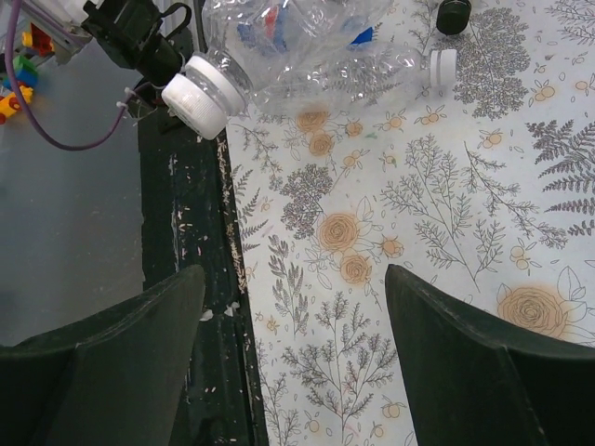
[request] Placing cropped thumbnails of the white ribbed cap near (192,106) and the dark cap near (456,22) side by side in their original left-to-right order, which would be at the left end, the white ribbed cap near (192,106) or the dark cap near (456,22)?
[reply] the white ribbed cap
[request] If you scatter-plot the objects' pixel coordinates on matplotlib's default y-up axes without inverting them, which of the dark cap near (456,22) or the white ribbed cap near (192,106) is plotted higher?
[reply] the white ribbed cap
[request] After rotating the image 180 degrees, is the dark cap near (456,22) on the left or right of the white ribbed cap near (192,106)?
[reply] left
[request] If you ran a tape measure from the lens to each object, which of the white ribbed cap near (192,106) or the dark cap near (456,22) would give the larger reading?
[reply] the dark cap
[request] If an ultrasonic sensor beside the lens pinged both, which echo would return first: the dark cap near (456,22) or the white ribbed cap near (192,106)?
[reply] the white ribbed cap
